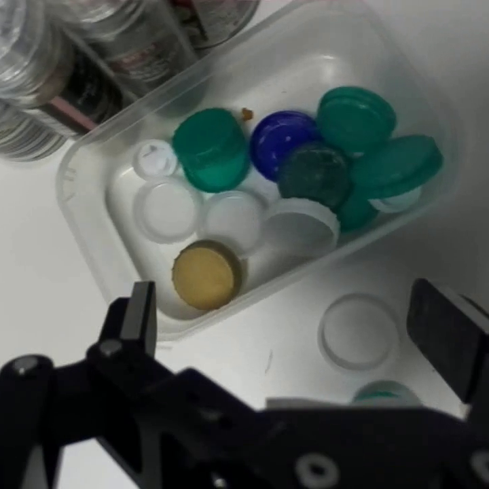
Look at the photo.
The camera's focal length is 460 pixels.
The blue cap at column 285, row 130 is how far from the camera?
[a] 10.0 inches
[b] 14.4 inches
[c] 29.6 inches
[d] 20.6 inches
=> [a] 10.0 inches
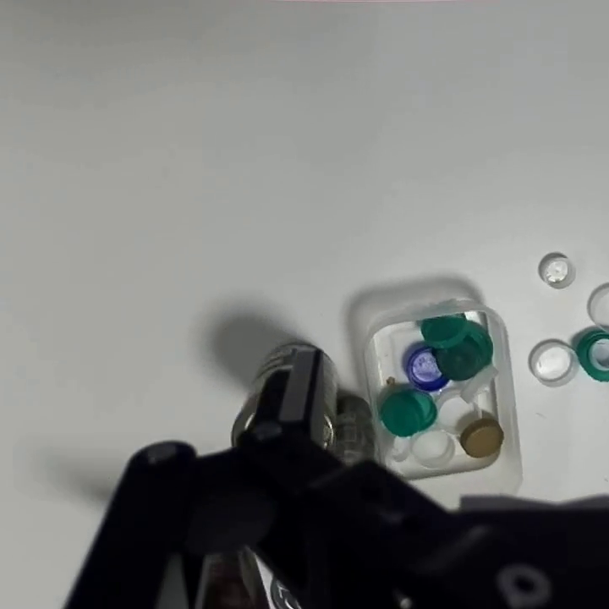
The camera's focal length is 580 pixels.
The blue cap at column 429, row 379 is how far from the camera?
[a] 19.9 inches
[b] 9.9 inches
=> [a] 19.9 inches
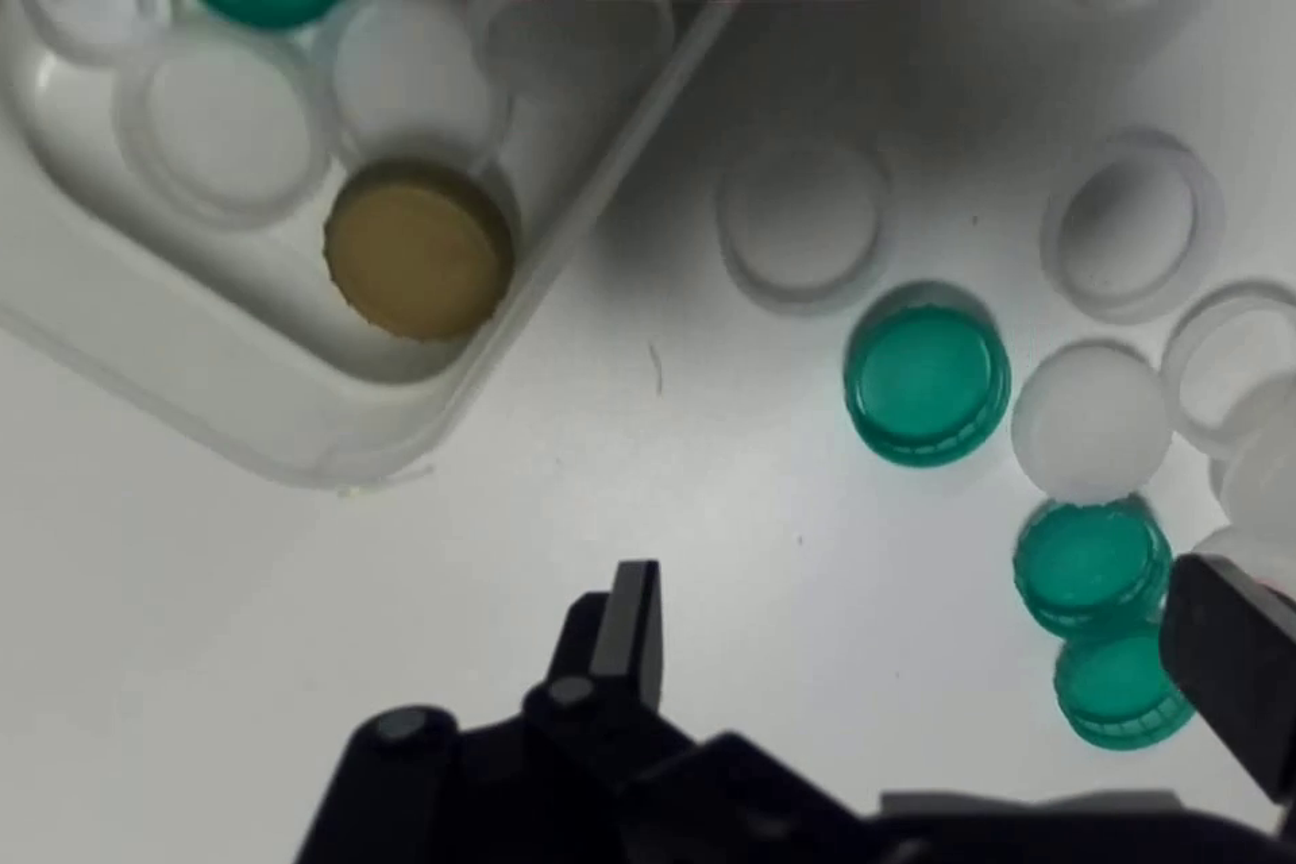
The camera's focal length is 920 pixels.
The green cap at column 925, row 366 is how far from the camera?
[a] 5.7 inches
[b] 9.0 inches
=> [b] 9.0 inches
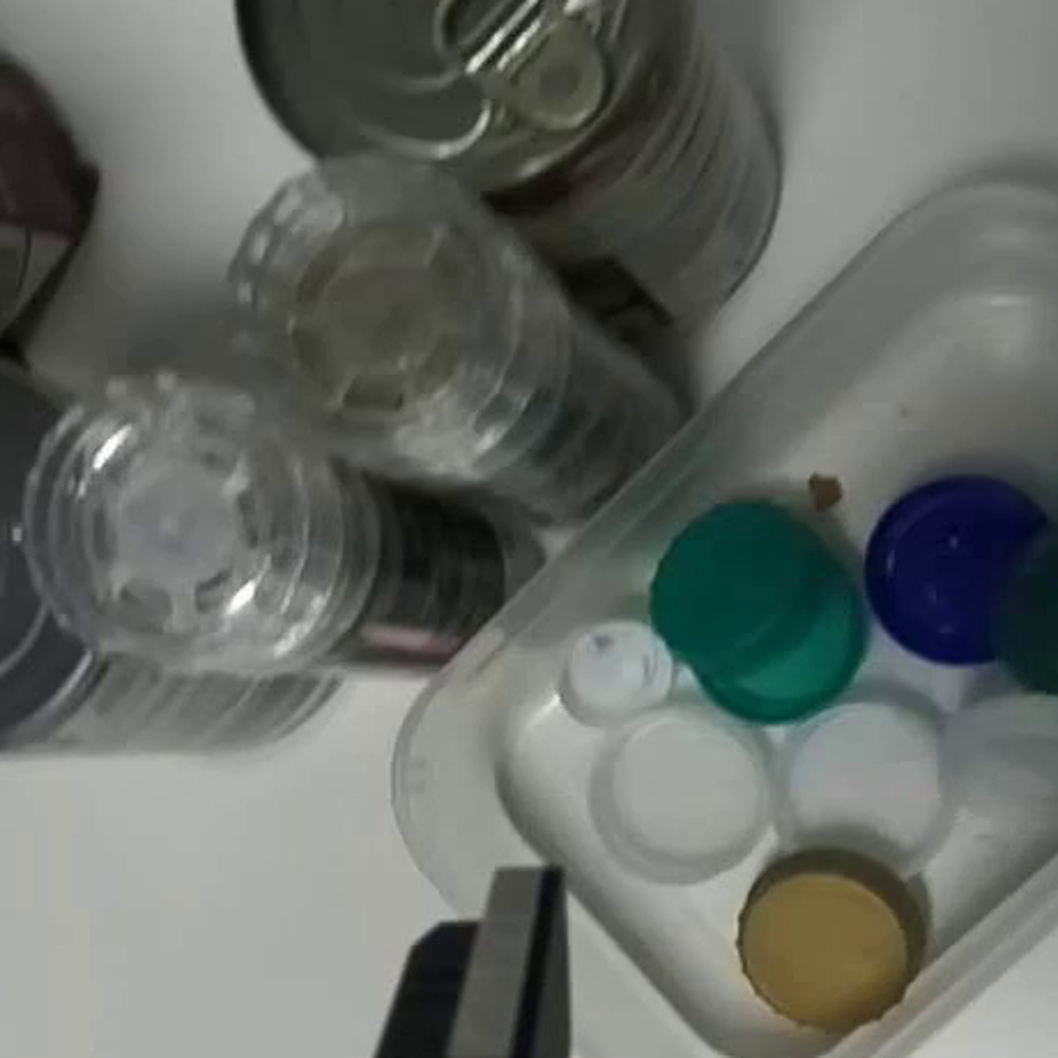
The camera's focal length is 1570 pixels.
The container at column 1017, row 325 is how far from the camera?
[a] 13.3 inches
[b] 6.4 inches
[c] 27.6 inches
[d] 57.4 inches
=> [a] 13.3 inches
